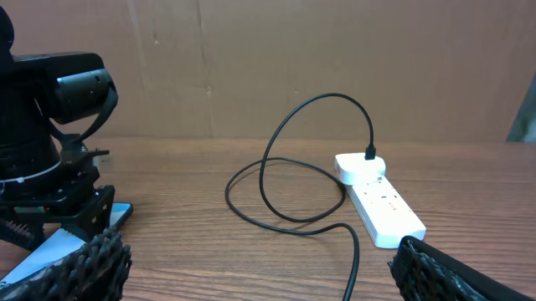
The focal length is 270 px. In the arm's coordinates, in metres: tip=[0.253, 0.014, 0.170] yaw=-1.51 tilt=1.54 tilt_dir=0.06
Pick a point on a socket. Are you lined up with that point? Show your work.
Socket: pixel (381, 205)
Spot straight below the gripper: below the image
Gap right in the image ≈ 0.151 m
Gap up in the image ≈ 0.222 m
Image right, in the arm's axes = (cos(yaw), sin(yaw)) = (cos(-1.51), sin(-1.51)) = (0.061, -0.998)
Image up, in the arm's axes = (-sin(yaw), cos(yaw)) = (0.998, 0.061)
Move = gap right × image right + gap up × image up = 0.151 × (0.061, -0.998) + 0.222 × (0.998, 0.061) = (0.231, -0.137) m
Goal = tip + move = (0.253, 0.014) + (0.231, -0.137) = (0.484, -0.123) m
Length of the move = √(0.231² + (-0.137)²) = 0.269 m
Lined up (within 0.02 m)? 0.269 ≥ 0.02, so no
